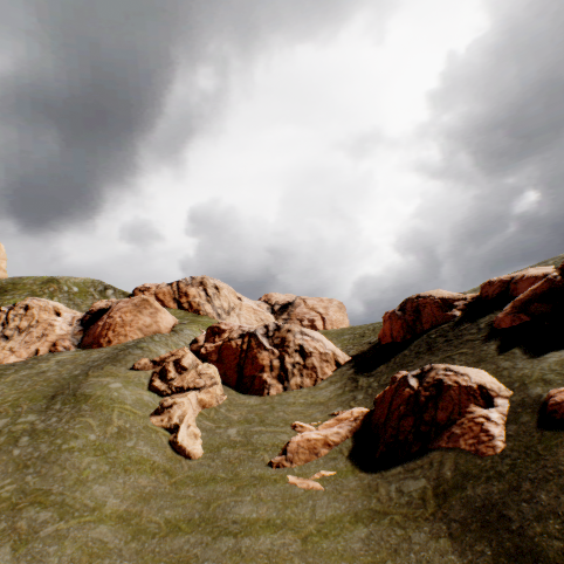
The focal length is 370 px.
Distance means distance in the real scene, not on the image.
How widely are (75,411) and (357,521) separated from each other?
1620 centimetres

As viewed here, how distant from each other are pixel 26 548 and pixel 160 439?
7.58 meters

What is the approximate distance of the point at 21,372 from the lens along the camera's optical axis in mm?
27697

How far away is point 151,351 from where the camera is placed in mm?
30583

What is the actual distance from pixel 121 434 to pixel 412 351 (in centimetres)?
1854

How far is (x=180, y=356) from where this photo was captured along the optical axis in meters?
25.8

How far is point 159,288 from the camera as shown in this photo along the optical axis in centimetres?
6160

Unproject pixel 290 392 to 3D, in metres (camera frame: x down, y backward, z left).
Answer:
(8.35, -27.43, -0.57)

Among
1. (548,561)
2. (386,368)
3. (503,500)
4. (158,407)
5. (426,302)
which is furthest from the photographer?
(426,302)

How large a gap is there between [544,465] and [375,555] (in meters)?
5.48

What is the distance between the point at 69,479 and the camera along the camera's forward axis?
49.4ft

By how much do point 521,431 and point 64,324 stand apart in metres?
40.6

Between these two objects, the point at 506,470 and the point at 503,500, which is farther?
the point at 506,470

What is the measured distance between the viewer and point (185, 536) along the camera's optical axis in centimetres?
1216

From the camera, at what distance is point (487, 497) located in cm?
1080

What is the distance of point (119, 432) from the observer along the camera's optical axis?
18.6 metres

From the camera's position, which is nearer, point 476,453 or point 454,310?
point 476,453

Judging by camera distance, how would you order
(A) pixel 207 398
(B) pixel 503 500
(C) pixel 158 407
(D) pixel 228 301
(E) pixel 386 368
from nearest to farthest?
(B) pixel 503 500 < (C) pixel 158 407 < (A) pixel 207 398 < (E) pixel 386 368 < (D) pixel 228 301

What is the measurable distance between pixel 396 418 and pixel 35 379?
2496 cm

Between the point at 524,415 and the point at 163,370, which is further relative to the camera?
the point at 163,370

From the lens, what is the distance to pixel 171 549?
38.0 feet

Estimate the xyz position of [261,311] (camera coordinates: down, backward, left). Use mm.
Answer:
(5379, -62812, 3654)

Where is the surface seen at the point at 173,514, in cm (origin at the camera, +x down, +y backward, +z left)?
(894, -1349, 416)
